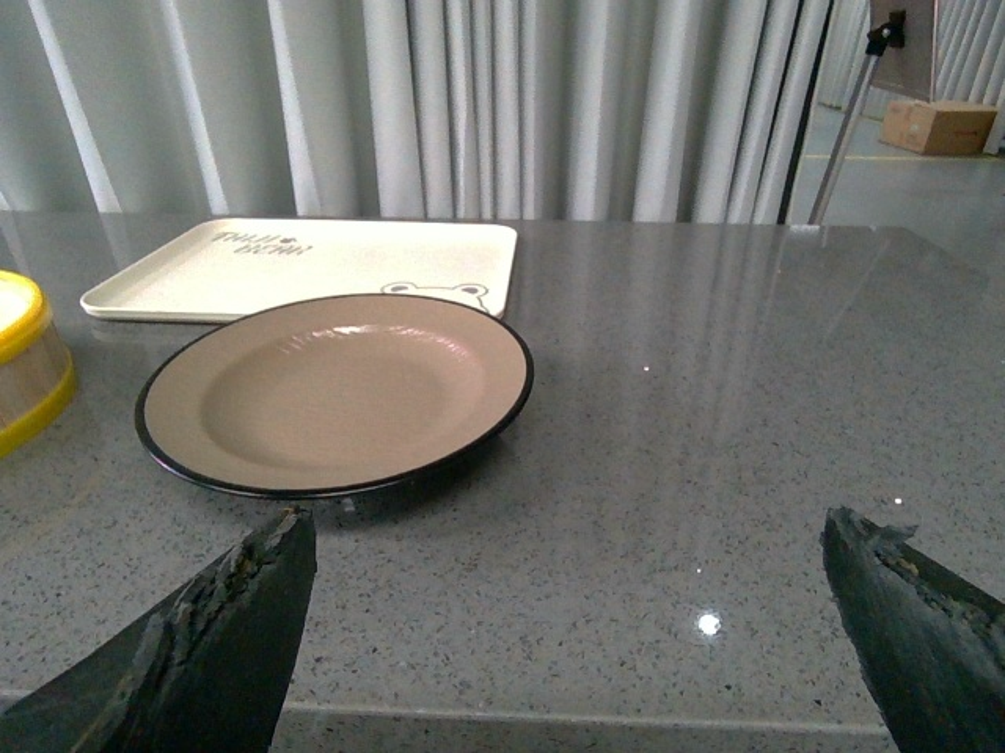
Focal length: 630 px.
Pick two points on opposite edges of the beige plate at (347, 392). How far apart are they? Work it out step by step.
True size ≈ 21.5 cm
Edge pixels: (140, 434), (529, 356)
Apparent size = √((529 - 140)² + (434 - 356)²) = 397 px
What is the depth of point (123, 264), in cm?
67.8
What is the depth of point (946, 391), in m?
0.44
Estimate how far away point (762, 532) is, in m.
0.32
